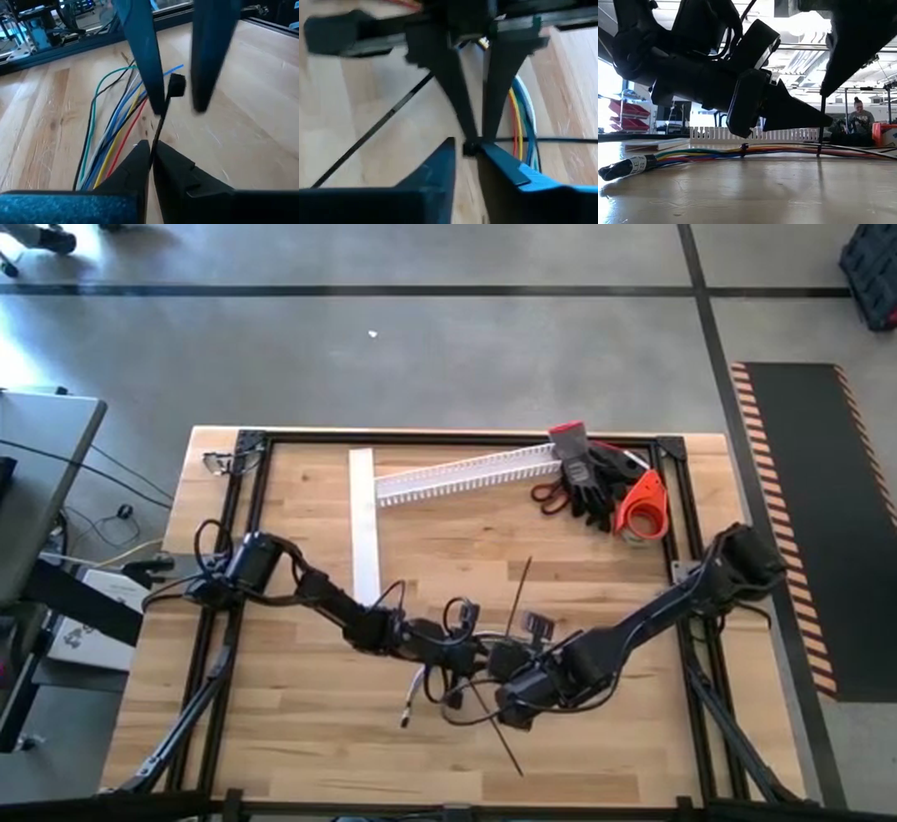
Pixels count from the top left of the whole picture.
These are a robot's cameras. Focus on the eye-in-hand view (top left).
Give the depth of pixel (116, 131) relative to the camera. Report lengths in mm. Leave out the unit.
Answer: 195
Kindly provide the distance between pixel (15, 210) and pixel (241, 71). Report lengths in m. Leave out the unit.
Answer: 0.25
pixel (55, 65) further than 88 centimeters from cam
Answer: nope
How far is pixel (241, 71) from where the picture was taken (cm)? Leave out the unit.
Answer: 24
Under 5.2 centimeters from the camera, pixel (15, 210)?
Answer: yep
